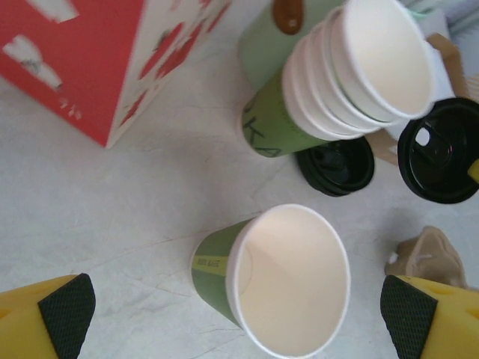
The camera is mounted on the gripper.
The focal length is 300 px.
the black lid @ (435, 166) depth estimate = 255 mm
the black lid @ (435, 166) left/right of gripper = Right
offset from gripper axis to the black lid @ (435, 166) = 175 mm right; 28 mm down
